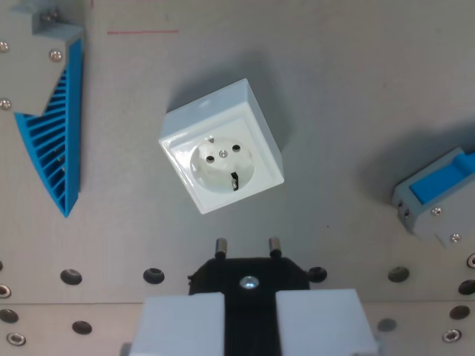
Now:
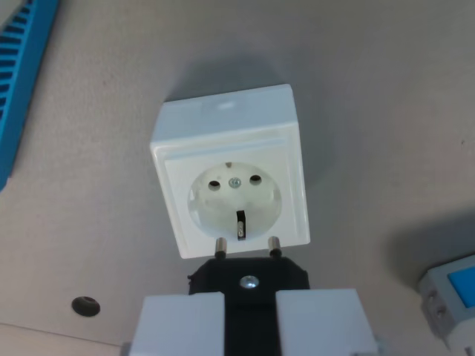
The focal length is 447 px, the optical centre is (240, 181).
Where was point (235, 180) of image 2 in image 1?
[223, 152]
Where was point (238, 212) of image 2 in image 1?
[232, 174]
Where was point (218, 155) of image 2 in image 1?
[202, 136]
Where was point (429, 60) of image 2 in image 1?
[336, 34]
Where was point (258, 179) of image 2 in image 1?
[238, 147]
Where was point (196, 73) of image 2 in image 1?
[181, 88]
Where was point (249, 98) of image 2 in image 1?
[219, 94]
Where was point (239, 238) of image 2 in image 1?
[234, 189]
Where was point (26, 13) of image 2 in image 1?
[64, 80]
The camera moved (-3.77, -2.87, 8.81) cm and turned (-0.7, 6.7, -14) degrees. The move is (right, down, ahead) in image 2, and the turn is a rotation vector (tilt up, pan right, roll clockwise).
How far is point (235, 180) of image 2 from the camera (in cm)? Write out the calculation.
Same point in image 1: (223, 152)
Lens distortion: small
Corrected for the turn = (223, 152) rotated by (0.7, -6.7, 14) degrees = (179, 137)
Parallax in x = 179 - 235 = -56 px
Pixels from centre = 179 - 240 = -61 px
Depth = (focal length · move right - pixels from centre · move ahead) / parallax = (447 · (-3.77) - (-61) · 8.81) / (-56) = (-1685.19 - (-537.41)) / (-56) = -1147.78 / (-56) = 20.5 cm
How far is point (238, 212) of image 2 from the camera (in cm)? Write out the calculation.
Same point in image 1: (232, 174)
Lens distortion: small
Corrected for the turn = (232, 174) rotated by (0.7, -6.7, 14) degrees = (183, 160)
Parallax in x = 183 - 238 = -55 px
Pixels from centre = 183 - 240 = -57 px
Depth = (focal length · move right - pixels from centre · move ahead) / parallax = (447 · (-3.77) - (-57) · 8.81) / (-55) = (-1685.19 - (-502.17)) / (-55) = -1183.02 / (-55) = 21.5 cm
